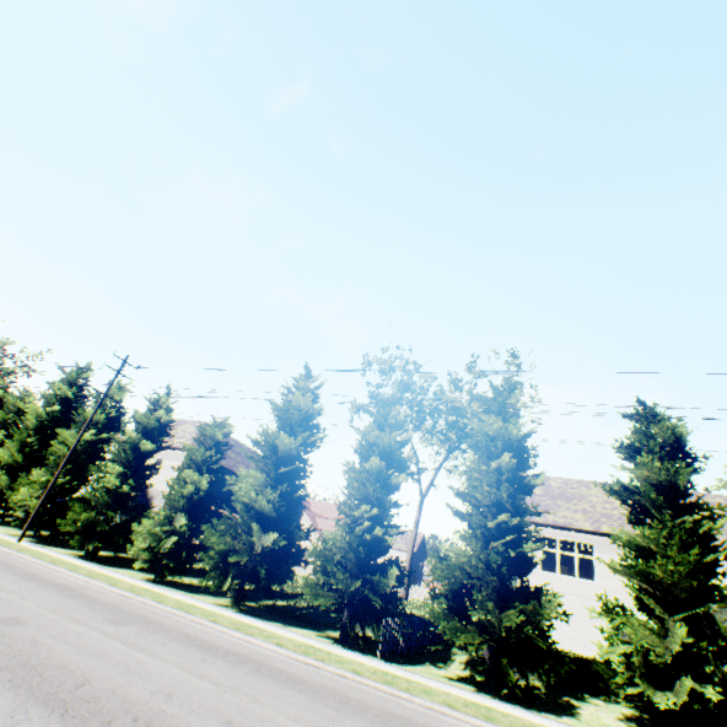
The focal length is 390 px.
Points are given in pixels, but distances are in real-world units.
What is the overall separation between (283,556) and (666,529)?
1542 centimetres

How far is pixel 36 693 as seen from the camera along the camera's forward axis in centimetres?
572

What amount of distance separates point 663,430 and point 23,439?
39.1 m

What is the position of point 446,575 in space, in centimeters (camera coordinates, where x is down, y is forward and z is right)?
(775, 1417, 301)

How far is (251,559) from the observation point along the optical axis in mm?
18621

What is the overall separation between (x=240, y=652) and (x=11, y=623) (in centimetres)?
520

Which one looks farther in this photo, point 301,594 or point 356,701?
point 301,594

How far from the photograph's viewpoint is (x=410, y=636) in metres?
15.7

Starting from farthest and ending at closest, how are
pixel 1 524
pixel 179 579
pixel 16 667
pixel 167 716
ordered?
1. pixel 1 524
2. pixel 179 579
3. pixel 16 667
4. pixel 167 716

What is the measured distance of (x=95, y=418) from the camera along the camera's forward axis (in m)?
27.7

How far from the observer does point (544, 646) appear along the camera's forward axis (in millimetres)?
12250

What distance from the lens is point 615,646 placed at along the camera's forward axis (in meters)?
12.1

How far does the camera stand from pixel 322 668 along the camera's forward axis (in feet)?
36.2

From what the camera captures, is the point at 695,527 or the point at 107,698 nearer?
the point at 107,698

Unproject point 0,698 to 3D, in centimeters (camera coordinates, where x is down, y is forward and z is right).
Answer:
(451, 535, -485)

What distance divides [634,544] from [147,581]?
2132 cm

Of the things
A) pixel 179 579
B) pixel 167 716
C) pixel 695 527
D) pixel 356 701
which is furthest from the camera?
pixel 179 579

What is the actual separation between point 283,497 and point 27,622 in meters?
11.9

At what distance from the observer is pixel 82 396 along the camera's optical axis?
32.4 meters

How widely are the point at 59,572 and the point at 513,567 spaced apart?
1800 cm

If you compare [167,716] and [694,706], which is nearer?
[167,716]

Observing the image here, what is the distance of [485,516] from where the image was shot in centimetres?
1562

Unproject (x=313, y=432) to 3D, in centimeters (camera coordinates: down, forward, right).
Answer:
(411, 2272, -285)
